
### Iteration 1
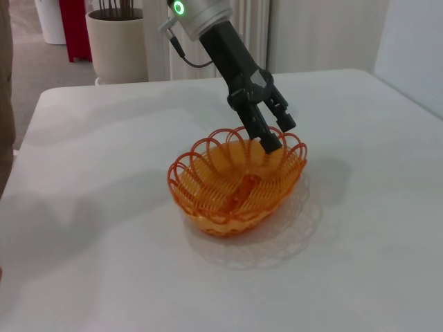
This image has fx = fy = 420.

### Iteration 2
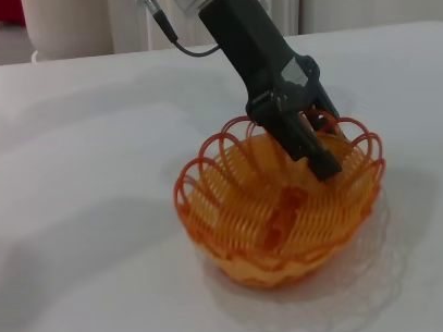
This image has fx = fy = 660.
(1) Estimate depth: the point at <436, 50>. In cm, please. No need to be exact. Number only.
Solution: 72
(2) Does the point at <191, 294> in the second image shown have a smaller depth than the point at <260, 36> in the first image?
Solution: yes
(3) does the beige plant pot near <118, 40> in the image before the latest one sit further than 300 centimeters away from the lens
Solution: no
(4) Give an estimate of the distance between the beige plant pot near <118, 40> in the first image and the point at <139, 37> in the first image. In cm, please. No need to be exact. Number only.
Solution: 9
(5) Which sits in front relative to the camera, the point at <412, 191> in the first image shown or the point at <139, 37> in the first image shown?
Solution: point at <412, 191> in the first image shown
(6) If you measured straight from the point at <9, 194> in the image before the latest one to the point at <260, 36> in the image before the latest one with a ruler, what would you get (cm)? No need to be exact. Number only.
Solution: 125
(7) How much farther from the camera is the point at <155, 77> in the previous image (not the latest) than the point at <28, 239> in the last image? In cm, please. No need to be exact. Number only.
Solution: 135
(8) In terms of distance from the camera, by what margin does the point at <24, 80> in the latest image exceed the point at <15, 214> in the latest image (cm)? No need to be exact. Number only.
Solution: 21
